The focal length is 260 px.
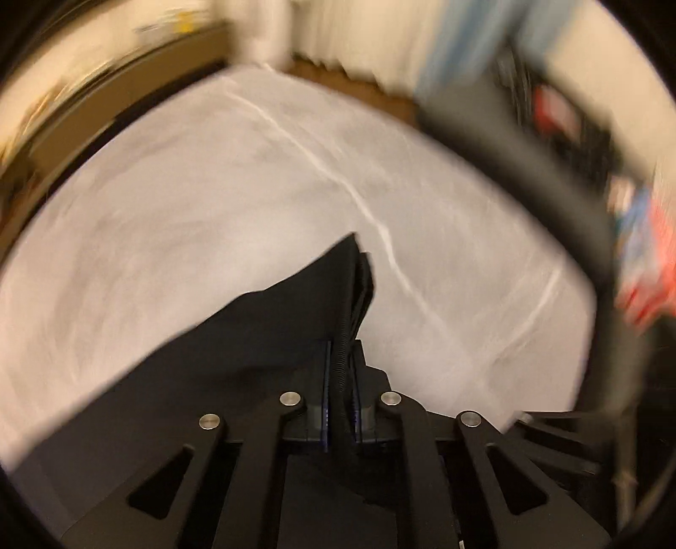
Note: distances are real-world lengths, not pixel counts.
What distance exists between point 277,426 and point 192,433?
25 millimetres

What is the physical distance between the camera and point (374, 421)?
0.07m

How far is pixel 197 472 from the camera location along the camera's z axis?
43mm

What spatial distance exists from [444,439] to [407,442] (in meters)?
0.01

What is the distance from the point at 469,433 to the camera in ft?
0.18

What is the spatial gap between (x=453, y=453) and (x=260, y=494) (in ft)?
0.17

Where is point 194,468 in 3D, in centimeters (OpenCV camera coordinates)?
(-3.4, 4.6, 4.4)

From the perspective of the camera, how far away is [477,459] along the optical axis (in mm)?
46

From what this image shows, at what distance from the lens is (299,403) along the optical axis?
0.234 feet

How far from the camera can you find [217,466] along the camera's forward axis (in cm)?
5.1

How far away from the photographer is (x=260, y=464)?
48 mm

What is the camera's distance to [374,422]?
2.63 inches

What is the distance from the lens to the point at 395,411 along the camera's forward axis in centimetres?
6.7

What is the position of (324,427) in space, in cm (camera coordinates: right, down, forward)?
(-0.3, 4.1, 6.5)

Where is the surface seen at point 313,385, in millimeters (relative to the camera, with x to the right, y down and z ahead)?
(-7, 35, 81)
